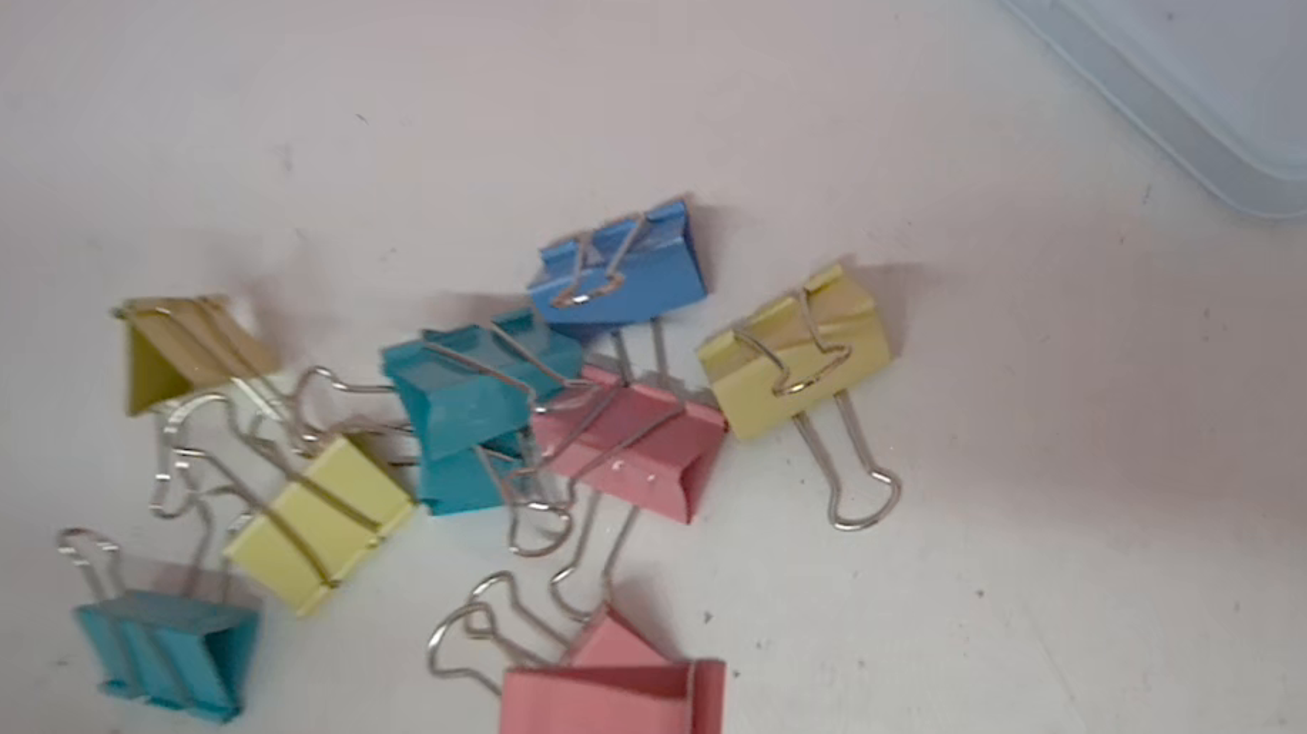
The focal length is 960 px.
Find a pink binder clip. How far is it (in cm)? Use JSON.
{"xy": [613, 714], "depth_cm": 11.4}
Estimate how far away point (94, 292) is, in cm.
36.6
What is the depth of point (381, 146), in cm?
35.2
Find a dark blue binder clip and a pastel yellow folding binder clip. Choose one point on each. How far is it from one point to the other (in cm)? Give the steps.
Dark blue binder clip: pixel (622, 275), depth ≈ 29.3 cm
Pastel yellow folding binder clip: pixel (186, 341), depth ≈ 30.5 cm
Offset in the image plane ≈ 14.0 cm
Depth offset = 30.5 − 29.3 = 1.2 cm
Straight-line distance = √(offset in the image plane² + depth offset²) = √(14.0² + 1.2²) = 14.1 cm
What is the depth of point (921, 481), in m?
0.276
